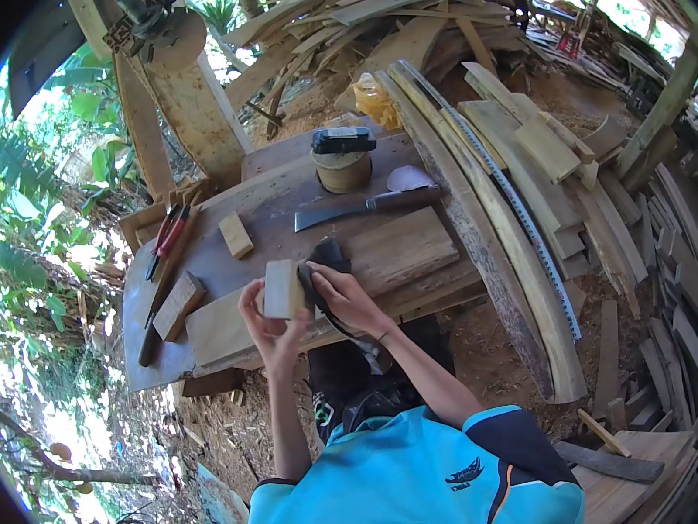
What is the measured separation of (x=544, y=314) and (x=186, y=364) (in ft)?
2.06

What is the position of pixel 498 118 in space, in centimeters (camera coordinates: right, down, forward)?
(29.9, -29.6, 43.0)

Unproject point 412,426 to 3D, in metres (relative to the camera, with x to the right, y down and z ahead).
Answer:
(0.088, 0.235, 0.325)

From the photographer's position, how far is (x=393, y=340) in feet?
1.10

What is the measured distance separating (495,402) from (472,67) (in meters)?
1.27

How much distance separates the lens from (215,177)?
0.77 meters

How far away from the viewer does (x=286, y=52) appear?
4.871ft

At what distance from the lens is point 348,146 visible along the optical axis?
0.43 m

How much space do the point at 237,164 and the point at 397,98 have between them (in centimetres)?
51.2

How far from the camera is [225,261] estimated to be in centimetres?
48.4

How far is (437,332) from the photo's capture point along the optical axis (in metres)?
0.58

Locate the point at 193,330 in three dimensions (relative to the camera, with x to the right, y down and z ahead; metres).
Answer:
(-0.291, 0.125, 0.430)

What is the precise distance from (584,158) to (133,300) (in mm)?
1025

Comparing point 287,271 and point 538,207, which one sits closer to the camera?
point 287,271

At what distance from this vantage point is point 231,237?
1.568 feet

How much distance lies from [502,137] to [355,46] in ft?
6.57

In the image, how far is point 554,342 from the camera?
0.31 meters

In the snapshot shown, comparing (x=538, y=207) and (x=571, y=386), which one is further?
(x=538, y=207)

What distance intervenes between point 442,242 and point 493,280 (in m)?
0.10

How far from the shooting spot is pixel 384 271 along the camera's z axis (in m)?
0.41
